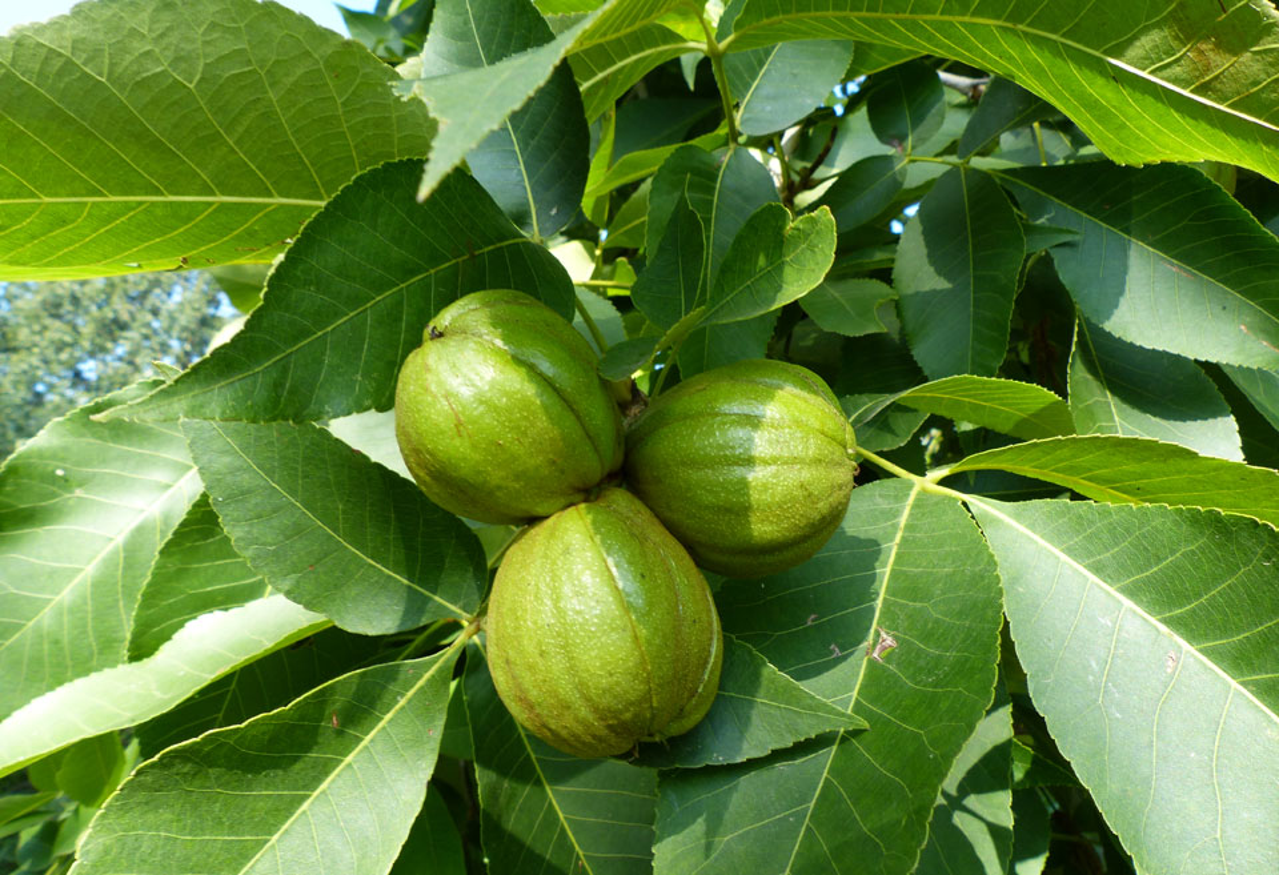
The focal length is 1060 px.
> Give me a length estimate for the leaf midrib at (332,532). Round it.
6 centimeters.
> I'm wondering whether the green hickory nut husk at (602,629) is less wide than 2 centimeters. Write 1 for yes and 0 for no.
0
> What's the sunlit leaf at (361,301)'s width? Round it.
3 centimeters.
